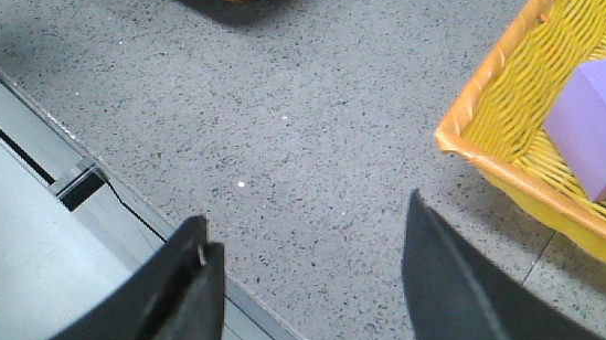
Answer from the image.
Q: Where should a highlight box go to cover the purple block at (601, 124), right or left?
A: right
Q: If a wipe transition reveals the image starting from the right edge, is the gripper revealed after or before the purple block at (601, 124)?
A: after
